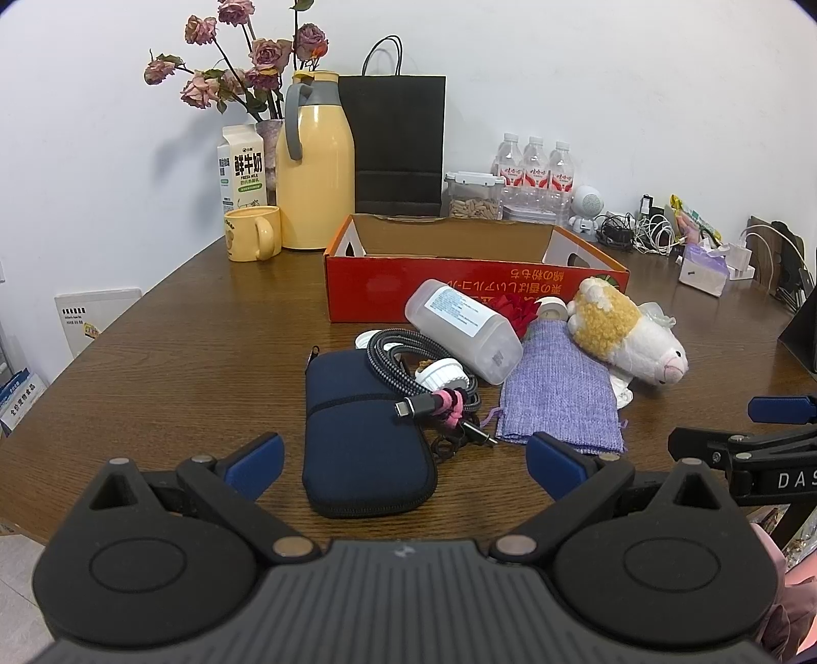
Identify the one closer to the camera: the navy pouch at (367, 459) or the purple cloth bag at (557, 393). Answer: Looks like the navy pouch.
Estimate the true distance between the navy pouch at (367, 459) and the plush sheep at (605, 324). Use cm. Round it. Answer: 21cm
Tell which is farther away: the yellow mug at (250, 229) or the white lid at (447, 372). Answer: That would be the yellow mug.
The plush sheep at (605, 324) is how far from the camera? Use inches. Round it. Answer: It's roughly 11in from the lens.
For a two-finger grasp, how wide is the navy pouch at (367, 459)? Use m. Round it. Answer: Best guess: 0.07m.
